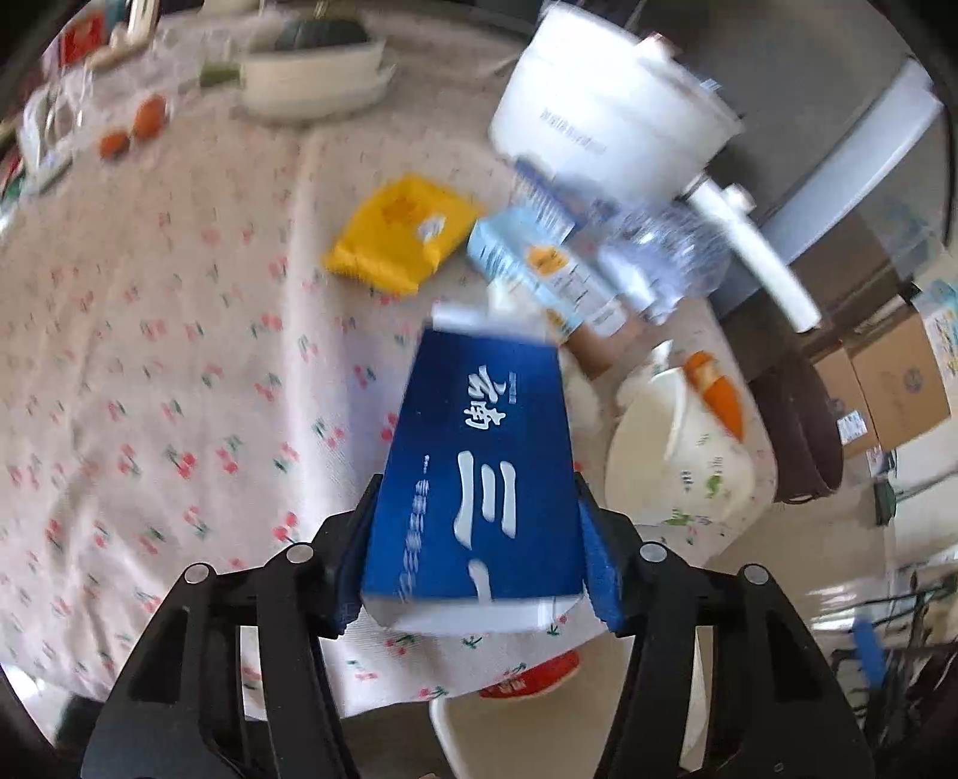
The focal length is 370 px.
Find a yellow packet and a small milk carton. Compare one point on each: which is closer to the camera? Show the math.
Yellow packet: pixel (411, 225), depth ≈ 21.8 cm
Small milk carton: pixel (473, 537), depth ≈ 8.8 cm
Comparison: 8.8 < 21.8
Answer: small milk carton
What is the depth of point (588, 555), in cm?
8.6
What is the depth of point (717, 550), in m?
0.205
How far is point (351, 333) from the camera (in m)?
0.180
